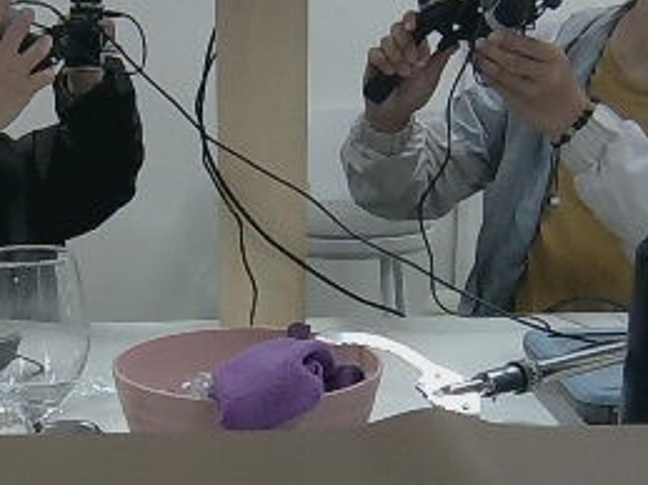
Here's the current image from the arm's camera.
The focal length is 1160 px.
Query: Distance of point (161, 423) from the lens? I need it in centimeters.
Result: approximately 76 cm
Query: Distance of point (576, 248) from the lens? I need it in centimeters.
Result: approximately 164 cm
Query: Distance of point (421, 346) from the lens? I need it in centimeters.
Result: approximately 125 cm
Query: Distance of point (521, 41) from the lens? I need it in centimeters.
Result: approximately 138 cm
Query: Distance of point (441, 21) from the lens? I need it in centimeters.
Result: approximately 138 cm
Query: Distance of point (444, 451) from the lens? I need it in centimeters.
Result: approximately 63 cm
